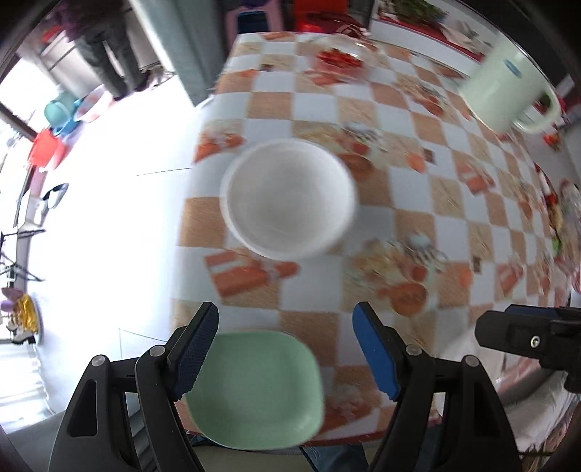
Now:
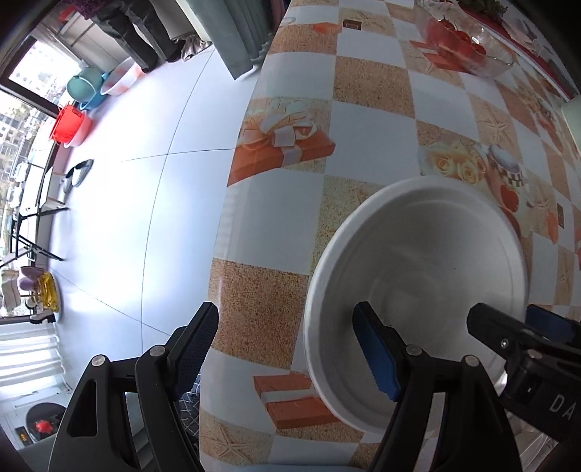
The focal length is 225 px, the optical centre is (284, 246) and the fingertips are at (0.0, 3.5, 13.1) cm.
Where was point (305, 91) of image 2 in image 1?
[232, 115]
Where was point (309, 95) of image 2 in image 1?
[234, 117]
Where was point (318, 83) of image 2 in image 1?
[239, 111]
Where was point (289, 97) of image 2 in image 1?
[223, 119]
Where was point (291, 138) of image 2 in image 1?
[223, 139]
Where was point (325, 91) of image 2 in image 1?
[242, 115]
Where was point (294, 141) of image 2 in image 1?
[224, 140]
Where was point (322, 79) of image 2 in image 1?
[241, 108]
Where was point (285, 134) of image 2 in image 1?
[220, 138]
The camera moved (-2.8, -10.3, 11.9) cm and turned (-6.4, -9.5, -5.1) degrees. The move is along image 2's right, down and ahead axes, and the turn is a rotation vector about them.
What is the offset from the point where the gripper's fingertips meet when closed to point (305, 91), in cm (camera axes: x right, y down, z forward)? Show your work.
Same point in image 1: (232, 115)
Lens distortion: too large to triangulate
Depth by eye ≈ 13.9 cm
Right of the camera ≈ 1.6 cm
Down from the camera ≈ -11.7 cm
From the fingertips = (right, down, depth) - fingertips = (1.6, -11.7, 13.9) - (0.0, 3.5, 13.1) = (1.6, -15.2, 0.8) cm
Between the fingers? no
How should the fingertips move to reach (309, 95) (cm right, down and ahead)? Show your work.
Same point in image 1: (234, 117)
Lens distortion: too large to triangulate
Depth by eye ≈ 13.8 cm
Right of the camera ≈ 1.9 cm
Down from the camera ≈ -11.2 cm
From the fingertips = (right, down, depth) - fingertips = (1.9, -11.2, 13.8) - (0.0, 3.5, 13.1) = (1.9, -14.7, 0.7) cm
Between the fingers? no
